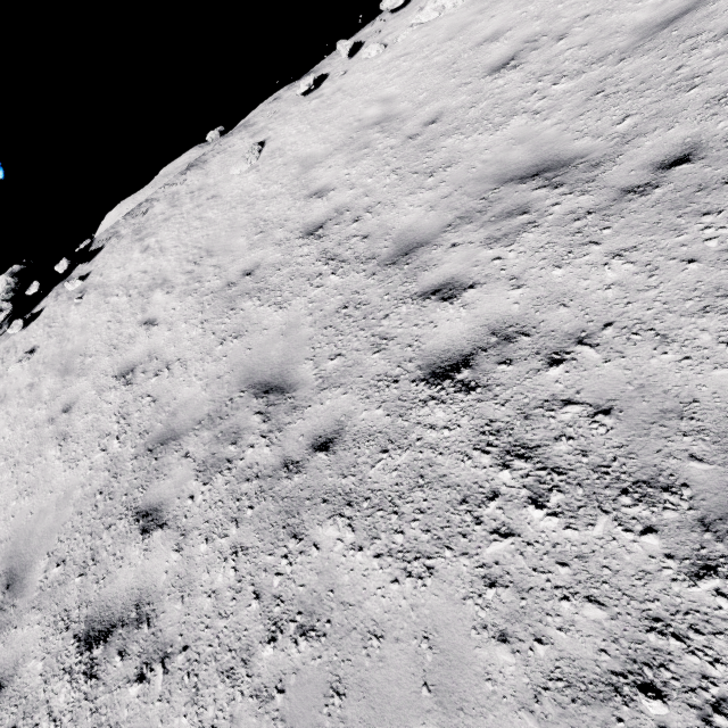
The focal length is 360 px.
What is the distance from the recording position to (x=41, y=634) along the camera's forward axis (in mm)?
3791

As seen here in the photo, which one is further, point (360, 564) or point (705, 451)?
point (360, 564)

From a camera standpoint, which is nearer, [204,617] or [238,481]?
[204,617]

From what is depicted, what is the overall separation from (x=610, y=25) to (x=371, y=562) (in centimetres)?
754

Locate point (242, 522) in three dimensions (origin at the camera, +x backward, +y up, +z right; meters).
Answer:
(-3.38, -1.47, -1.12)

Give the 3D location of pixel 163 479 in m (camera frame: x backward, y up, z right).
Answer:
(-4.41, -1.40, -2.43)

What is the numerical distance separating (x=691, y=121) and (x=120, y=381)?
8.33 meters

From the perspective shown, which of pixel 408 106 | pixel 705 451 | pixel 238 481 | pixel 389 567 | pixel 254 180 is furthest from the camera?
pixel 254 180

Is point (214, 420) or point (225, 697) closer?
point (225, 697)

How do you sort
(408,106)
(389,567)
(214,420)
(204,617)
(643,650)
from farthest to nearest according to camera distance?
(408,106) > (214,420) > (204,617) > (389,567) > (643,650)

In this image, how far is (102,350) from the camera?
717 cm

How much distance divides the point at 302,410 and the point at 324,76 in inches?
430

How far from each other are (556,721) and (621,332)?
7.59 ft

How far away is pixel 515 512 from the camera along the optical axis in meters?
2.31

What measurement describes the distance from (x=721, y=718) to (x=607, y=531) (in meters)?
0.74

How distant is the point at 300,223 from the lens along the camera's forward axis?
21.8 ft

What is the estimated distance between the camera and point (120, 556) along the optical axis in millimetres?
3918

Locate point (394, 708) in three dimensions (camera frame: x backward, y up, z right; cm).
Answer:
(-201, -190, 17)

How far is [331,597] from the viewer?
101 inches

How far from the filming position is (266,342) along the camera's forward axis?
525 cm

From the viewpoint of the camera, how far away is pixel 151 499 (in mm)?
4262

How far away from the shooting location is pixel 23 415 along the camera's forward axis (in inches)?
281

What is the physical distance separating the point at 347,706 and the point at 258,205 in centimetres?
822
